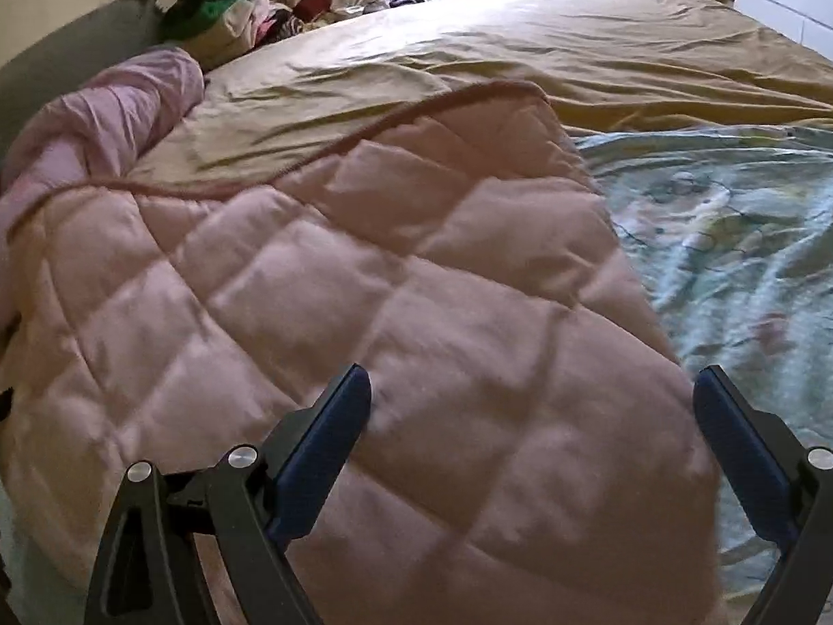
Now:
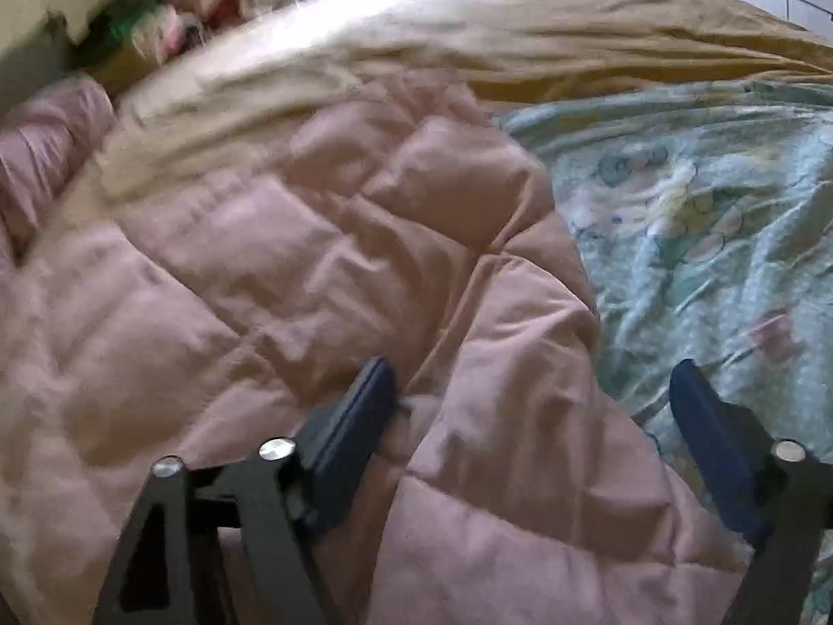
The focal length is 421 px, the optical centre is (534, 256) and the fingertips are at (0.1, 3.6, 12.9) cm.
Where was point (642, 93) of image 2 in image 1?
[698, 130]
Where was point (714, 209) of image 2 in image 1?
[740, 231]
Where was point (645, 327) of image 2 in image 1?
[668, 312]
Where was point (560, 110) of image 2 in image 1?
[625, 139]
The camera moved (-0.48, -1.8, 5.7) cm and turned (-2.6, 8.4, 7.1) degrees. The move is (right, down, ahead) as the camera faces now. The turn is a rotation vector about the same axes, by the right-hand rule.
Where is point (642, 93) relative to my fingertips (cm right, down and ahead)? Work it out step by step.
Match in image 1: (698, 130)
Lens distortion: too large to triangulate
Depth ~ 30.7 cm
Right of the camera ~ 8.6 cm
Down from the camera ~ -12.8 cm
From the fingertips = (right, down, depth) - fingertips = (8.6, -12.8, 30.7) - (0.1, 3.6, 12.9) = (8.5, -16.4, 17.8) cm
Between the fingers? no
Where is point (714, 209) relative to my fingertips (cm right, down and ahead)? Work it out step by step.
Match in image 1: (740, 231)
Lens distortion: too large to triangulate
Depth ~ 22.2 cm
Right of the camera ~ 10.2 cm
Down from the camera ~ -2.6 cm
From the fingertips = (right, down, depth) - fingertips = (10.2, -2.6, 22.2) - (0.1, 3.6, 12.9) = (10.1, -6.2, 9.3) cm
Between the fingers? no
